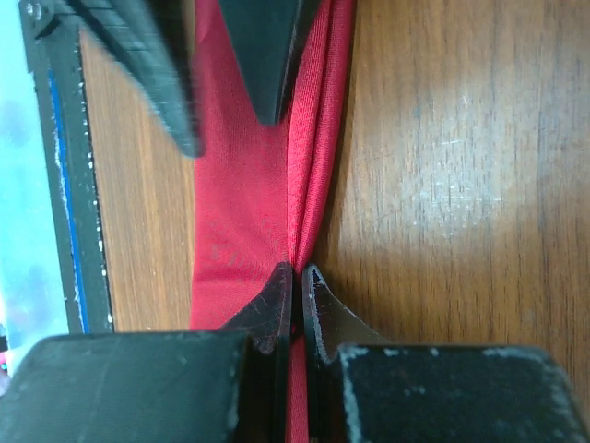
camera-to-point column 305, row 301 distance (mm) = 106
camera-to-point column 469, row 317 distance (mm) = 112
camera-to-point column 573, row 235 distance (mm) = 91
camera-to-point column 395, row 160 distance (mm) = 121
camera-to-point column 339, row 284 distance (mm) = 144
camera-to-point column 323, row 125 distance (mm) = 129
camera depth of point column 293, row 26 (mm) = 109
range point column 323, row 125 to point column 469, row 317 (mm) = 80
